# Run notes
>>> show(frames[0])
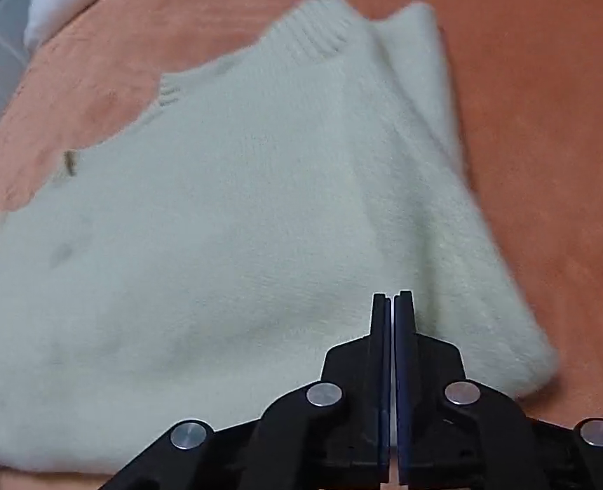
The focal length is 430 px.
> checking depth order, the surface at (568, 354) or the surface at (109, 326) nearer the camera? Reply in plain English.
The surface at (568, 354) sits closer.
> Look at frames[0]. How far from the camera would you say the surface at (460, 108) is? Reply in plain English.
I'd say 19.3cm.
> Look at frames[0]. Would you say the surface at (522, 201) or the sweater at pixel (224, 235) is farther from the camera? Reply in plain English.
Probably the sweater at pixel (224, 235).
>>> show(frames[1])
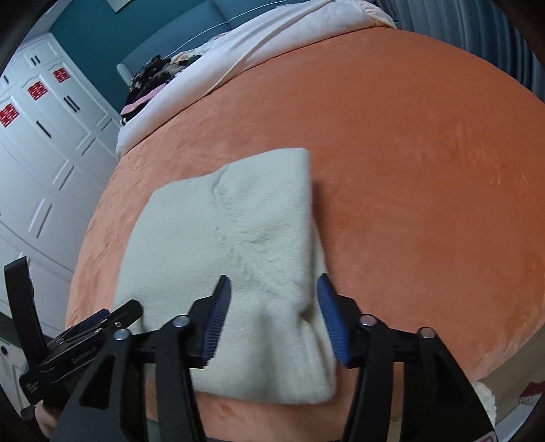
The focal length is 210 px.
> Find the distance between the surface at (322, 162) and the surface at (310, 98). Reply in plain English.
They're about 21.0cm apart.
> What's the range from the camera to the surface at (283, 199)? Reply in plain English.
Roughly 18.4cm from the viewpoint.
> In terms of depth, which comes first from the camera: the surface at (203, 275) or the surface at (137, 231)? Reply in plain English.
The surface at (203, 275) is closest.
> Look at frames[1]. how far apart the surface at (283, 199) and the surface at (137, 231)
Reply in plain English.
Roughly 21.0cm in a straight line.
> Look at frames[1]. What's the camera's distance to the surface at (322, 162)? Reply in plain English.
Maybe 25.9cm.
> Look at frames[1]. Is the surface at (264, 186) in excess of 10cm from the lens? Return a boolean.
true
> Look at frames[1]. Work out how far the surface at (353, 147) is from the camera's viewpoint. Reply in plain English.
Close to 25.2cm.
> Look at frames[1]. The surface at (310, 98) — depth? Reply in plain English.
It's about 36.6cm away.
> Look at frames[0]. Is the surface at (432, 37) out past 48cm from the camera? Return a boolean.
false
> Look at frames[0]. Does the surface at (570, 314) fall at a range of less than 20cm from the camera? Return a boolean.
true
